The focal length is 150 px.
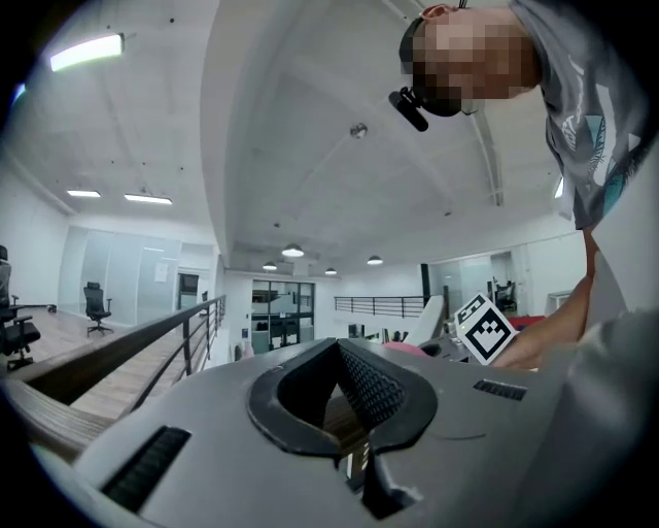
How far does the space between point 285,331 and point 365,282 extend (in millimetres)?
5188

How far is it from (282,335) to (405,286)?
22.483 feet

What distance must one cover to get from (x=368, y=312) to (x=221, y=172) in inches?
306.32

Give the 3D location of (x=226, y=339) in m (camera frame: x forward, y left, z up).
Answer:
(2.895, 2.472, -1.789)

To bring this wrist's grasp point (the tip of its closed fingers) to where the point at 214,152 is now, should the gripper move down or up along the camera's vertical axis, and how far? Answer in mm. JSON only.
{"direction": "up", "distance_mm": 936}

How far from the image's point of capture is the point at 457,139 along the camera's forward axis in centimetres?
188.6

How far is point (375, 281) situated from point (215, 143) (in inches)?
298.79

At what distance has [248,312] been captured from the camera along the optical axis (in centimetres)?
687.8

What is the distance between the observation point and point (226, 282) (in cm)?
650.8

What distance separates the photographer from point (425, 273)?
19.835 ft

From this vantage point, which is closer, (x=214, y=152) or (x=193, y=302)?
(x=214, y=152)

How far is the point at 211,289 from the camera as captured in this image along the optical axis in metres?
3.634

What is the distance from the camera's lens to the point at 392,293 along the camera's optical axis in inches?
265.21

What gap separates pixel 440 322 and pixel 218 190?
5.866 m

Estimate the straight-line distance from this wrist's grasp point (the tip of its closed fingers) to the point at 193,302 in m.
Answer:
8.779

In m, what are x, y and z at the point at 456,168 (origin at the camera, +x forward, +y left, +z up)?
(2.495, -2.579, 1.963)

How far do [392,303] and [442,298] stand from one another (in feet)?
7.926

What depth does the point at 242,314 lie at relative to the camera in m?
6.690

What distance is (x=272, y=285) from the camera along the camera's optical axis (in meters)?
8.164

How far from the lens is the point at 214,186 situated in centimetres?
131.1

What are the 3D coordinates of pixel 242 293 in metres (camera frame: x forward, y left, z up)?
(6.882, 4.512, -1.574)
